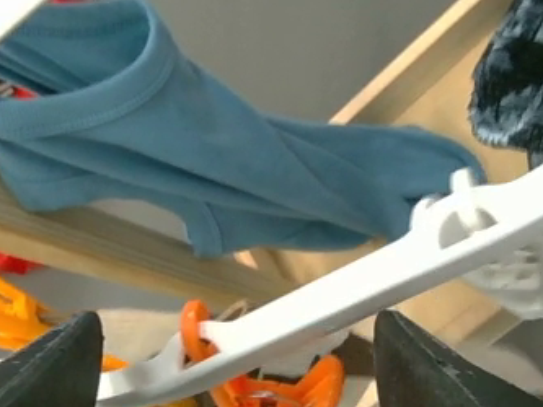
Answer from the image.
> Give the depth of pixel (145, 301) relative to the camera.
73.3 cm
> What is the direct line distance between the blue cloth @ (172, 150) and pixel (330, 98)?
38.3 cm
> Pixel (188, 371) is how far from pixel (455, 205)?
7.2 cm
> Is the blue cloth @ (172, 150) nearer the camera than pixel (455, 205) is? (Y/N)
N
